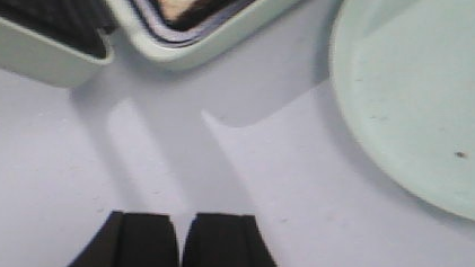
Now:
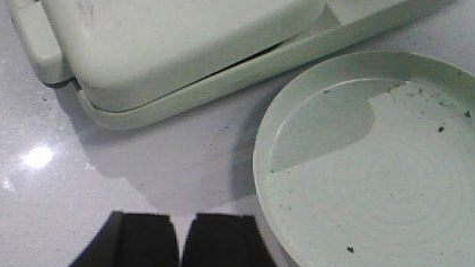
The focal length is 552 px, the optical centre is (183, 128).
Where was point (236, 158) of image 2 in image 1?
[316, 71]
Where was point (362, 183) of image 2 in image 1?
[468, 74]
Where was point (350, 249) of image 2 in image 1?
[460, 154]
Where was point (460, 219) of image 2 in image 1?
out of view
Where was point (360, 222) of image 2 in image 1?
[469, 121]
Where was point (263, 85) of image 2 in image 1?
out of view
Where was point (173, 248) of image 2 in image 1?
on the gripper
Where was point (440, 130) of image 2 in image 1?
out of view
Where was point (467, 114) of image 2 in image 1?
out of view
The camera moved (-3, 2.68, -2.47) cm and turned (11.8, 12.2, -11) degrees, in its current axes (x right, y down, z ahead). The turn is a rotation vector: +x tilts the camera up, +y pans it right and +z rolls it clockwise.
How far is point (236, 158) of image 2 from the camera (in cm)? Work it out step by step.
Match in image 1: (316, 71)
Lens distortion: small
With the camera's turn undone = (316, 71) rotated by (-11.8, -12.2, 11) degrees = (194, 200)
Disparity in x = 194 - 236 = -42 px
Pixels from centre = 194 - 183 = 11 px
Depth = (focal length × move right - pixels from centre × move ahead) / disparity = (552 × (-3) - 11 × (-2.47)) / (-42) = (-1656 - (-27.17)) / (-42) = -1628.83 / (-42) = 38.8 cm
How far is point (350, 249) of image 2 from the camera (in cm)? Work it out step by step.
Match in image 1: (460, 154)
Lens distortion: small
With the camera's turn undone = (460, 154) rotated by (-11.8, -12.2, 11) degrees = (313, 304)
Disparity in y = 304 - 249 = 55 px
Pixels from centre = 304 - 128 = 176 px
Depth = (focal length × move down - pixels from centre × move ahead) / disparity = (552 × 2.68 - 176 × (-2.47)) / 55 = (1479.36 - (-434.72)) / 55 = 1914.08 / 55 = 34.8 cm
